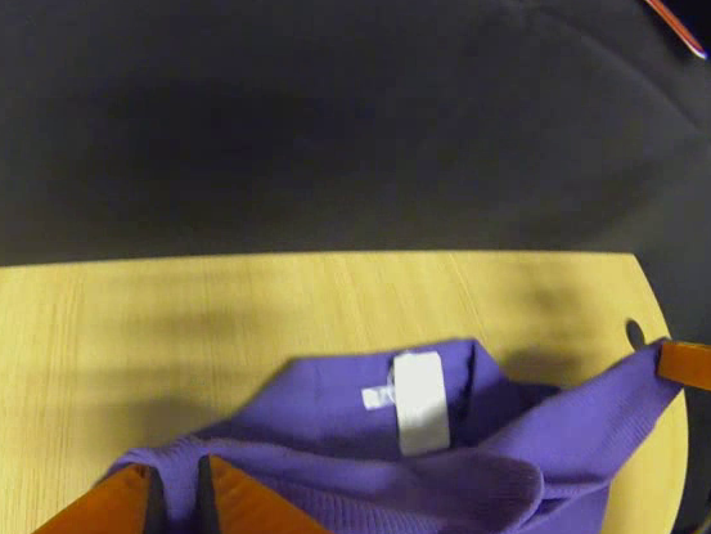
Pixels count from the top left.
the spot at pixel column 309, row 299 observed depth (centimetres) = 39
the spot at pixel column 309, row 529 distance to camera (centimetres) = 9
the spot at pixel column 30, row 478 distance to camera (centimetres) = 21
